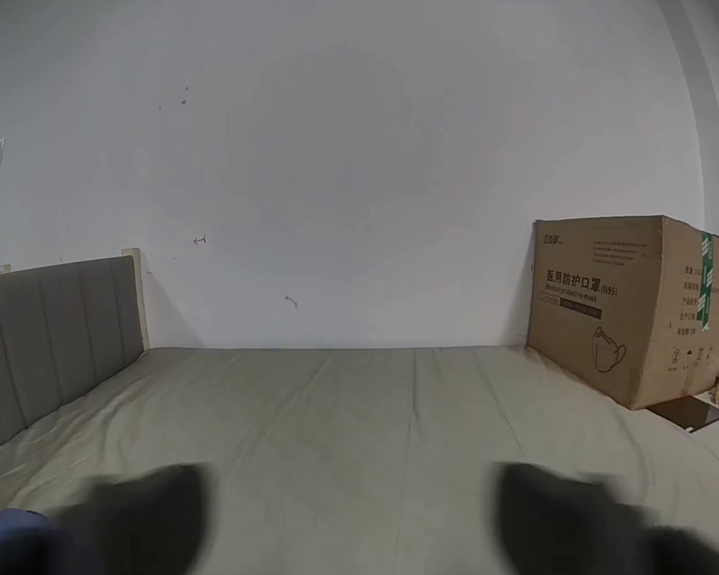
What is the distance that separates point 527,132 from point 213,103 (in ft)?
3.849

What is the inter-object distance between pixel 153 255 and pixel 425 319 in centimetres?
103.6

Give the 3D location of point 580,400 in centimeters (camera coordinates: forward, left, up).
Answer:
(68.7, -57.8, -28.1)

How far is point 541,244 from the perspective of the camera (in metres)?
1.111

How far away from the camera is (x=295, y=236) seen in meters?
1.089

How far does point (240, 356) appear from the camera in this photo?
1.012 m

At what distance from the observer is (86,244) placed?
3.352ft

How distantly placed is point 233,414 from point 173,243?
73.4 centimetres

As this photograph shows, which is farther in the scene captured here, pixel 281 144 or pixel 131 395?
pixel 281 144

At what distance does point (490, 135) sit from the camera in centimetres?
107.1

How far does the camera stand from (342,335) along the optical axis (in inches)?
45.01

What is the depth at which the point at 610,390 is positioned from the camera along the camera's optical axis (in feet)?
2.302

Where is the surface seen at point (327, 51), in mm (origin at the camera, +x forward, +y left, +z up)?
(998, 110, 868)

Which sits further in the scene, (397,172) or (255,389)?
(397,172)

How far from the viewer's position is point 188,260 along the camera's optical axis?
3.510 ft

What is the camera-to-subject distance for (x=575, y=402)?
68.0 cm

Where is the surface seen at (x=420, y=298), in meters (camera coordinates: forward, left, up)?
(1.145, -0.216, -0.036)

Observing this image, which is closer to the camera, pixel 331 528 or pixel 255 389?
pixel 331 528

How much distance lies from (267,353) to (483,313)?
0.795 meters

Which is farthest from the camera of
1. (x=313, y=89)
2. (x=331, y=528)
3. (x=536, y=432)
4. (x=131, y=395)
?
(x=313, y=89)

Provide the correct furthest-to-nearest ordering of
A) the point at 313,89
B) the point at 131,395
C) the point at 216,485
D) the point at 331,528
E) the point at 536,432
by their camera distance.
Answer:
the point at 313,89, the point at 131,395, the point at 536,432, the point at 216,485, the point at 331,528

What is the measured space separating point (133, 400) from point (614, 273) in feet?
4.305

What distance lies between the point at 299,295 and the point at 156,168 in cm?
73.2
